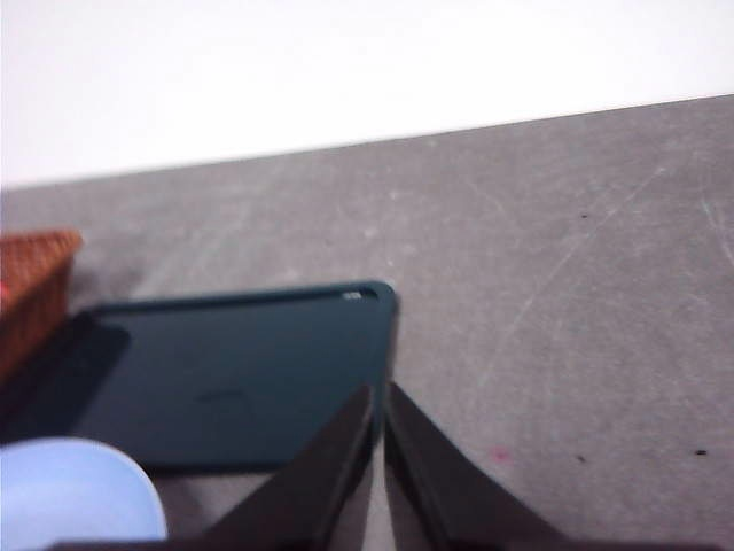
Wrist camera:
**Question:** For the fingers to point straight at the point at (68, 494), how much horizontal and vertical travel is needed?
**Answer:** 16.7 centimeters left, then 14.0 centimeters down

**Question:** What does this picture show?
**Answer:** It shows a grey, marked surface with a dark tray-like object, part of a pale round item and part of a reddish-brown object on it, with dark gripper fingers at the bottom edge.

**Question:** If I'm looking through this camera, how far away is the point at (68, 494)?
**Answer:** 28.0 centimeters

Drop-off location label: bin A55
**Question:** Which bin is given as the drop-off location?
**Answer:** Bin A55

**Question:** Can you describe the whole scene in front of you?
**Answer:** You are looking across a grey, scuffed surface with a plain white area behind it. A dark, blue-green tray-like object lies on the left, with part of a reddish-brown object at the left edge and a pale, round, plate-like item in the lower left corner. Your dark gripper fingers reach in from the bottom, and the right side of the surface is mostly clear apart from a few small marks.

